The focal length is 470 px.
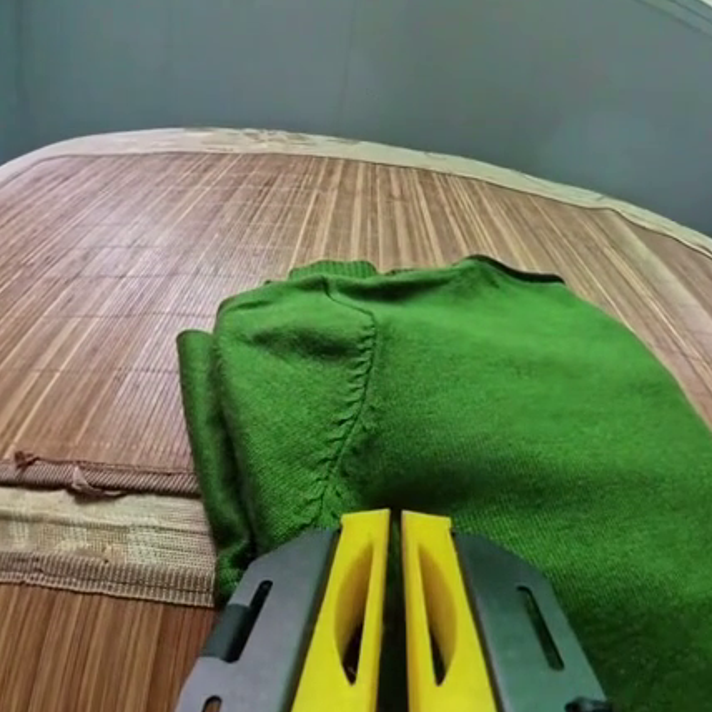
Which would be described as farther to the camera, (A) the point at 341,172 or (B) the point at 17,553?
(A) the point at 341,172

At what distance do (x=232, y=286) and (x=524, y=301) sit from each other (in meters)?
0.230

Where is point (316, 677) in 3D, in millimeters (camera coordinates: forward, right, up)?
(66, -7, -53)

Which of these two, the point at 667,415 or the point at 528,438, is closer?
the point at 528,438

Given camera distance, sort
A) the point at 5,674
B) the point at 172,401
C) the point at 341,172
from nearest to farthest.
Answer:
the point at 5,674 → the point at 172,401 → the point at 341,172

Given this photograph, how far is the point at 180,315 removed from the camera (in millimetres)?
346

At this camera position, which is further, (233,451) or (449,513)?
(233,451)

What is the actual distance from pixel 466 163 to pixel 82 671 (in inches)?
37.45

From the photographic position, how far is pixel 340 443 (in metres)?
0.183

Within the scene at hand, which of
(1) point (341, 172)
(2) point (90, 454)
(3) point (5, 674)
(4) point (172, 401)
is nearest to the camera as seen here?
(3) point (5, 674)

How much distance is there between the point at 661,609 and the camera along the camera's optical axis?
14.2 cm

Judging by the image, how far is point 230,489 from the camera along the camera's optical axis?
191 mm

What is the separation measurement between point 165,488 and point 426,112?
152.0 cm

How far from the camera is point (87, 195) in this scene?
1.925ft

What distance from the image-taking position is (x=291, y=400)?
205 mm

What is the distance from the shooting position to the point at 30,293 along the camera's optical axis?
371mm

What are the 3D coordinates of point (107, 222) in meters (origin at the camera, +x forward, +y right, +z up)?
(0.506, -0.277, 0.170)

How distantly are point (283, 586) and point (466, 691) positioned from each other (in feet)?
0.144

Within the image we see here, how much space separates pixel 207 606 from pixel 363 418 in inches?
3.95

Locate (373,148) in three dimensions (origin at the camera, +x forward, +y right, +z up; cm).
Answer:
(87.4, 2.8, 39.2)

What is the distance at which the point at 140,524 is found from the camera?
0.194 m

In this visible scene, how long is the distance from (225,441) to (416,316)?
0.129 meters

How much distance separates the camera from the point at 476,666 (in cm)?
6.7
